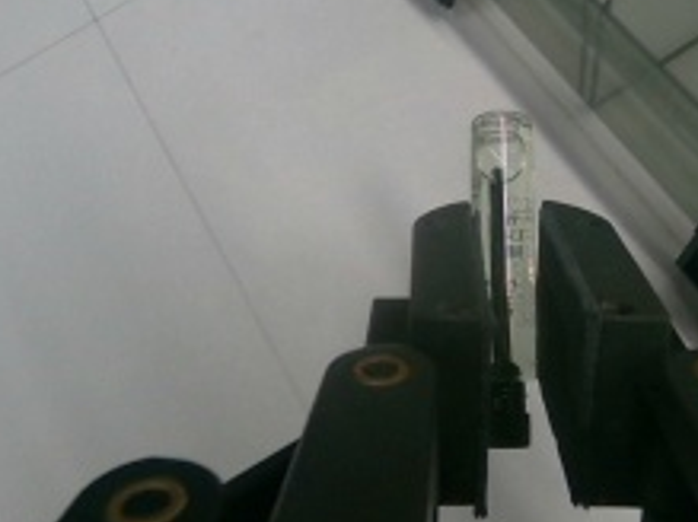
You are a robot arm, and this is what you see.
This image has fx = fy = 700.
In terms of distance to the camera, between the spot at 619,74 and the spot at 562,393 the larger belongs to the spot at 619,74.
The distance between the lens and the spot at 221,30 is 0.20 m.
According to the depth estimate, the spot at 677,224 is 0.15 m from the camera.
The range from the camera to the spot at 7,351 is 0.19 m.
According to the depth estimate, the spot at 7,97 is 0.21 m from the camera.
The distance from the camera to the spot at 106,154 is 0.20 m.
